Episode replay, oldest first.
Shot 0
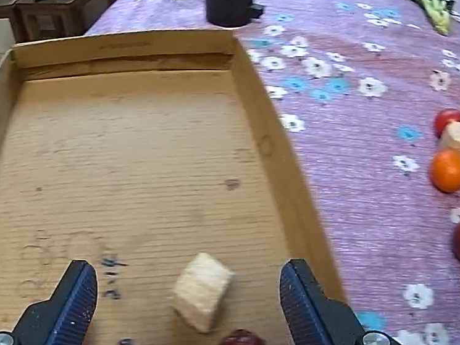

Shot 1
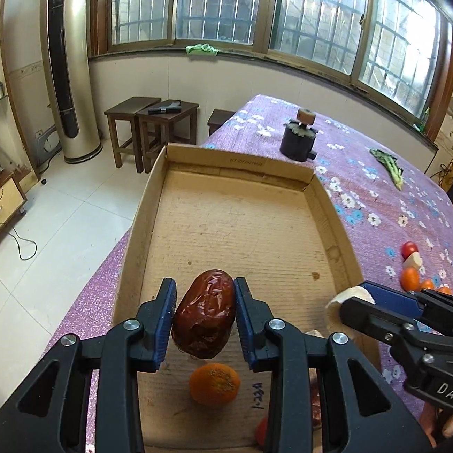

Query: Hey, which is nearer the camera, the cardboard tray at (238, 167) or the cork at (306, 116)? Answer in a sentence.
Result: The closer one is the cardboard tray.
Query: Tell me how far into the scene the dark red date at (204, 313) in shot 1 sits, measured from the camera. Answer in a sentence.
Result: The depth is 9.5 centimetres.
